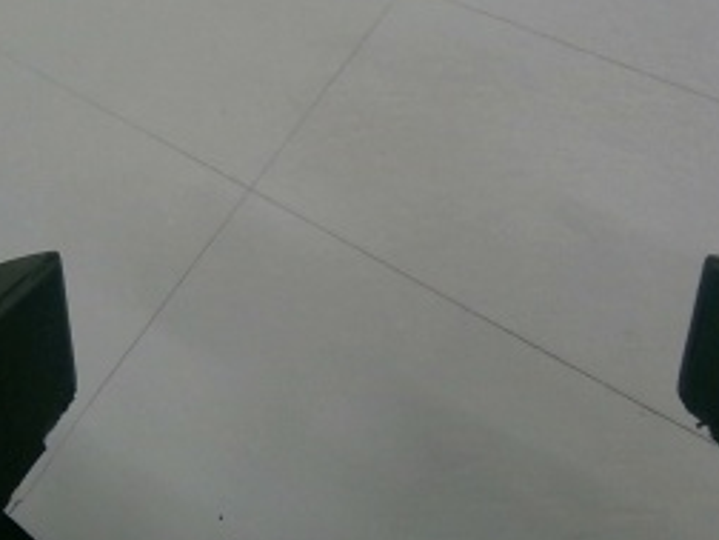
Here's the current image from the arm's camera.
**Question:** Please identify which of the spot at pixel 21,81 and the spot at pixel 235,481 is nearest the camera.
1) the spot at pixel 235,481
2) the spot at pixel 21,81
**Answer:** 1)

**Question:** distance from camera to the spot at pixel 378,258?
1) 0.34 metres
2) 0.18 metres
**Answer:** 2)

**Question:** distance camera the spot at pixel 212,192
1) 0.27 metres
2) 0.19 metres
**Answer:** 2)

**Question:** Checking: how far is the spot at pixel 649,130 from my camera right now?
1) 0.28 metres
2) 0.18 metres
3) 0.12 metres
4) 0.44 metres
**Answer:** 2)

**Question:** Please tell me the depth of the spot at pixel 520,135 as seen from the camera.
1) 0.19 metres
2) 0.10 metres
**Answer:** 1)

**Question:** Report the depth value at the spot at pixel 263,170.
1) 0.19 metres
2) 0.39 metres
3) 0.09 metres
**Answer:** 1)

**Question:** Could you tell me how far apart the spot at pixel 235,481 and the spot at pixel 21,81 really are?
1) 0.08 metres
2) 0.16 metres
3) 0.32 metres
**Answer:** 2)

